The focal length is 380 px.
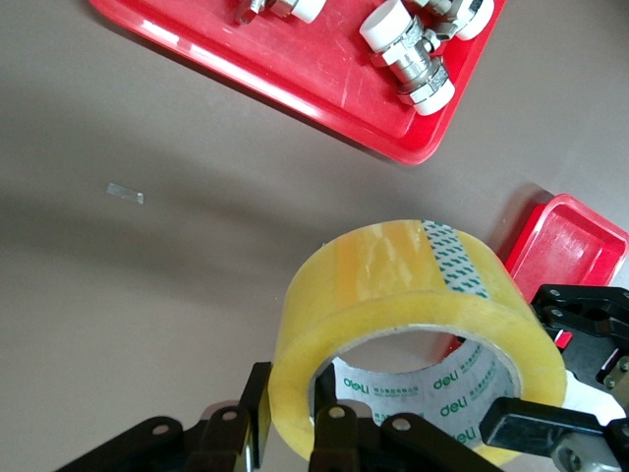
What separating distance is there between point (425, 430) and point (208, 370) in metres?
0.353

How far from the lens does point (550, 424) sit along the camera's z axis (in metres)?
0.145

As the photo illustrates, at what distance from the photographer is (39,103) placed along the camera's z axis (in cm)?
27.3

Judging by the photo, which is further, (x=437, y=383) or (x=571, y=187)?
(x=571, y=187)

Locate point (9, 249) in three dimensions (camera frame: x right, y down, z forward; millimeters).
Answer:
(-243, 7, 297)

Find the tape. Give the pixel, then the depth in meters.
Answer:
(392, 286), 0.124 meters

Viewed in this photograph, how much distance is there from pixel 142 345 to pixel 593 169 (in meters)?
0.650

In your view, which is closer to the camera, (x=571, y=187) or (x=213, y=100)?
(x=213, y=100)

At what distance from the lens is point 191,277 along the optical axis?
367 mm

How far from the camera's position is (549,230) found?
0.569m

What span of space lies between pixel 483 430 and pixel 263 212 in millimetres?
272

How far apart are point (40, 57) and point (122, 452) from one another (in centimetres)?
28.5

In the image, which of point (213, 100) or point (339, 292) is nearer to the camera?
point (339, 292)

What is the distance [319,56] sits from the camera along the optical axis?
13.42 inches

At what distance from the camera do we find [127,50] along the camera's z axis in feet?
0.928

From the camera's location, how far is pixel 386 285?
0.411 ft

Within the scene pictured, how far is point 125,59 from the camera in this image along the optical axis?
28.4 centimetres

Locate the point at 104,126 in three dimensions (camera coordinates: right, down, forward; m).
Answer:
(-0.166, -0.089, 0.294)
